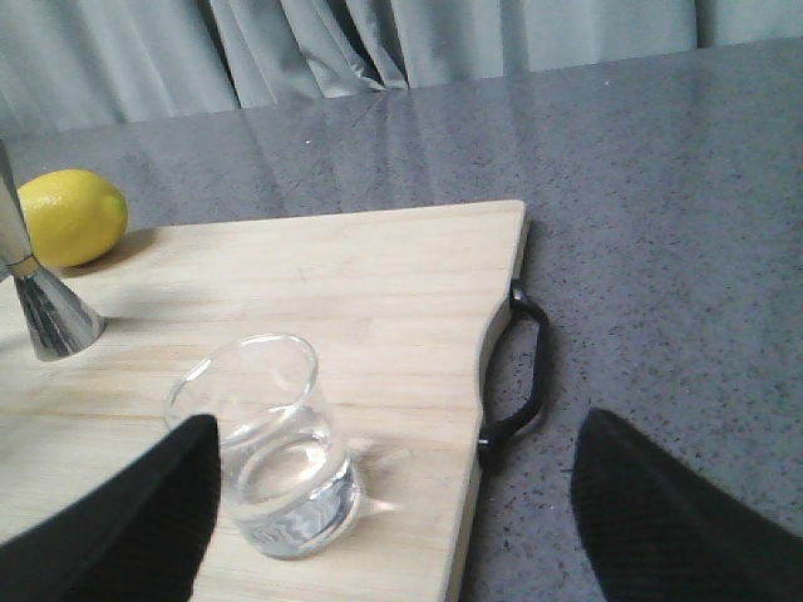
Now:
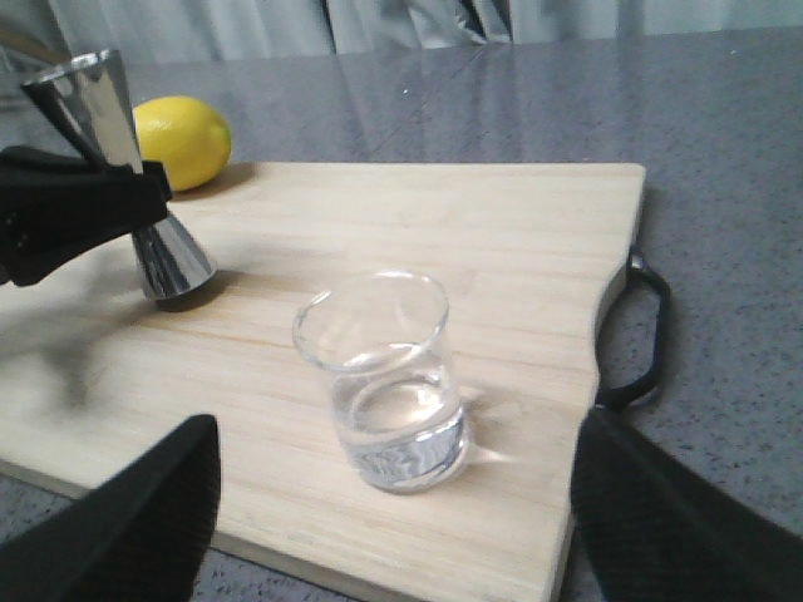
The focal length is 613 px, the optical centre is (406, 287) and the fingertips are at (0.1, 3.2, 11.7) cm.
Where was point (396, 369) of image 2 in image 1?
[279, 432]
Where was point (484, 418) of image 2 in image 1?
[376, 468]
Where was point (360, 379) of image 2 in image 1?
[247, 447]
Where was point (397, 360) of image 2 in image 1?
[275, 424]
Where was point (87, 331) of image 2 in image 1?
out of view
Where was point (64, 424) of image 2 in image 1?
out of view
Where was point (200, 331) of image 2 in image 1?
[93, 413]
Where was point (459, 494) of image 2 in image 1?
[351, 551]
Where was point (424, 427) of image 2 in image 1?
[311, 486]
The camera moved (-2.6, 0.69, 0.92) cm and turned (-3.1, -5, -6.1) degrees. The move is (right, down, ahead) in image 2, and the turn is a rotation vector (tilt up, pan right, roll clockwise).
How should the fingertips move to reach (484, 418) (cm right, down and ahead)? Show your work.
Same point in image 1: (376, 468)
Lens distortion: small
Corrected for the turn = (376, 468) rotated by (3.1, 5, 6.1) degrees = (412, 431)
Shift in x = 412 − 484 = -72 px
Pixels from centre = 412 − 406 = 6 px
Depth = (focal length × move right − pixels from centre × move ahead) / shift = (613 × (-2.6) − 6 × 0.92) / (-72) = (-1593.8 − 5.52) / (-72) = -1599.32 / (-72) = 22.2 cm
Right of the camera = (x − centre x) × depth / focal length = (484 − 406) × 22.2 / 613 = 2.8 cm
Down from the camera = (y − centre y) × depth / focal length = (418 − 287) × 22.2 / 613 = 4.7 cm
From the fingertips = (right, down, depth) − fingertips = (2.8, 4.7, 22.2) − (0.1, 3.2, 11.7) = (2.7, 1.5, 10.5) cm
Between the fingers? no
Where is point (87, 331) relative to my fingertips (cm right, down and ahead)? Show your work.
Same point in image 1: out of view, so can't triangulate
Estimated depth ≈ 32.4 cm
Right of the camera ≈ -16.7 cm
Down from the camera ≈ 2.3 cm
From the fingertips = (right, down, depth) − fingertips = (-16.7, 2.3, 32.4) − (0.1, 3.2, 11.7) = (-16.8, -0.9, 20.7) cm
Between the fingers? no
